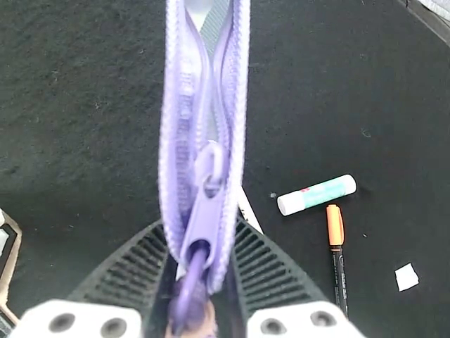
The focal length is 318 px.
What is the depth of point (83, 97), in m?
0.33
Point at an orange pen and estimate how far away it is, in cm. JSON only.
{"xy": [337, 242], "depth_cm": 32.0}
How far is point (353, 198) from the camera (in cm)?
34.0
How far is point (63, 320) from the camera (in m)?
0.08
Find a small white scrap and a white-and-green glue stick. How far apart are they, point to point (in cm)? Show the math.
Small white scrap: pixel (407, 276), depth ≈ 32.9 cm
White-and-green glue stick: pixel (316, 195), depth ≈ 32.2 cm
Difference in the image plane ≈ 12.7 cm
Depth difference = 32.9 - 32.2 = 0.7 cm
Distance = √(difference in the image plane² + depth difference²) = √(12.7² + 0.7²) = 12.7 cm
